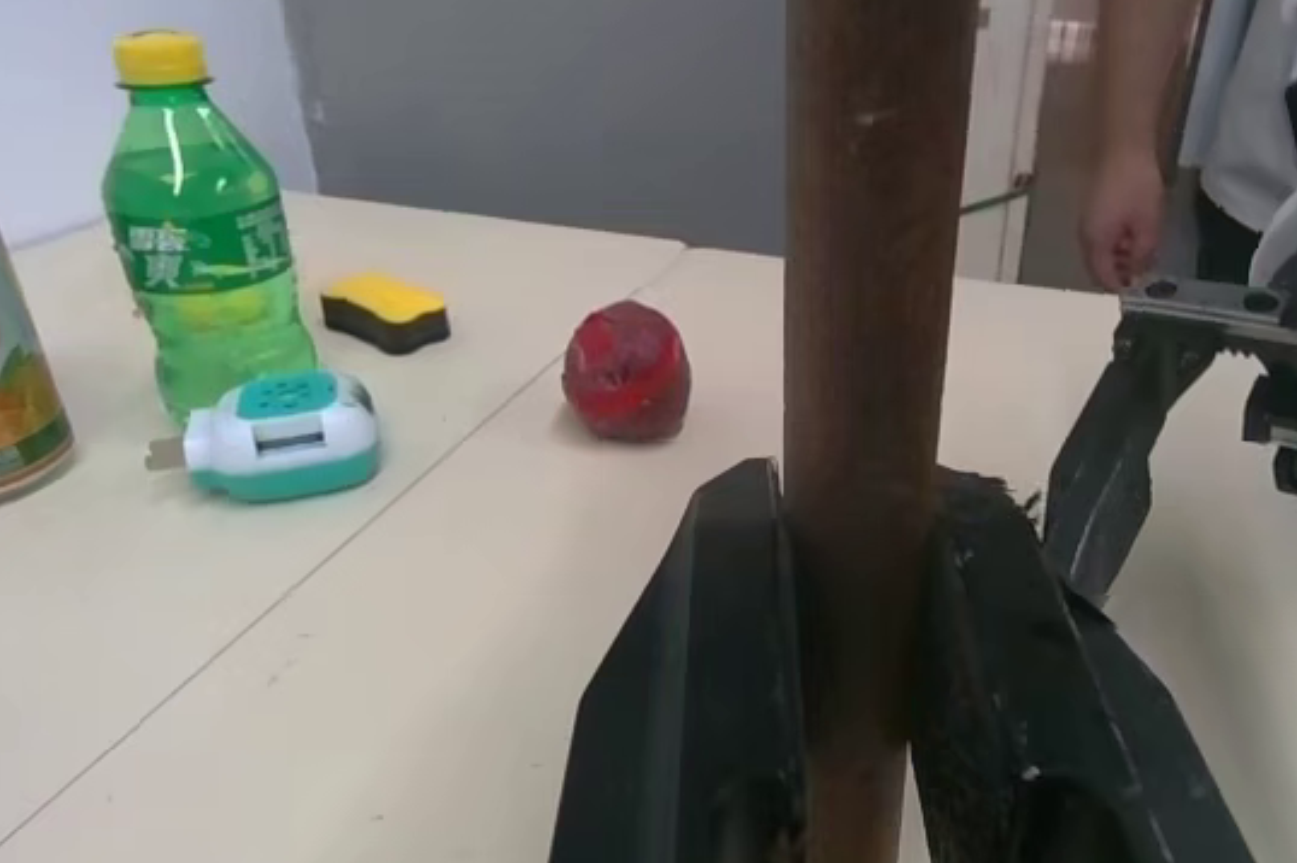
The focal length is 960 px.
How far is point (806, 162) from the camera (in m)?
0.07
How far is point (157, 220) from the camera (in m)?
0.36
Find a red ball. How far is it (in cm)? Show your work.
Location: (625, 360)
Edge pixels: (626, 302), (626, 439)
Size in pixels = 439 - 302 = 137 px
Real size ≈ 5.9 cm
Depth = focal length × real size / size in pixels = 960 × 5.9 / 137 = 41.3 cm
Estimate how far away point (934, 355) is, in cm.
7.4
